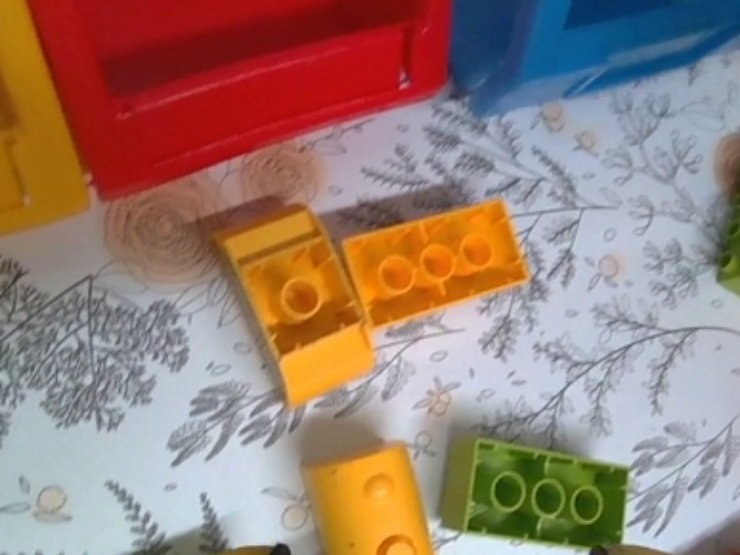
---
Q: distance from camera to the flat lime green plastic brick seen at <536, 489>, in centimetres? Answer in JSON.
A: {"result_cm": 25.7}
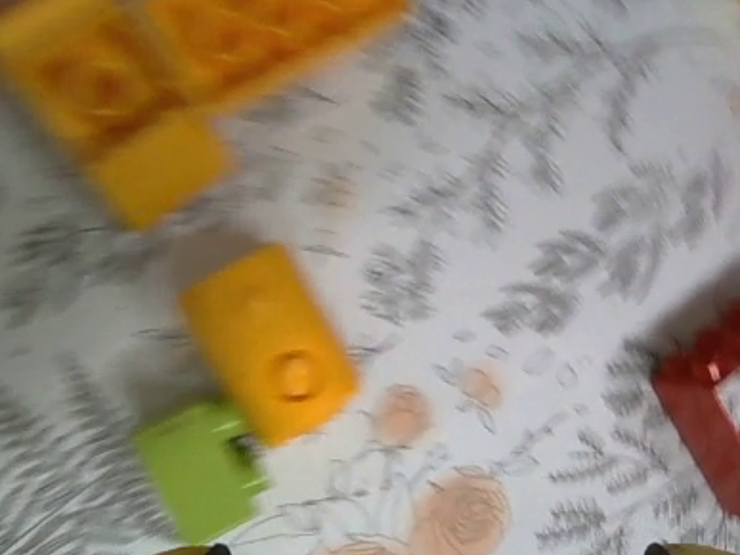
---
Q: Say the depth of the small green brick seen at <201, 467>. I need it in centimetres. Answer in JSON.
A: {"result_cm": 17.7}
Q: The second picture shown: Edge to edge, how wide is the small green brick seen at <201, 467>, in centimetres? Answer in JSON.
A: {"result_cm": 2.4}
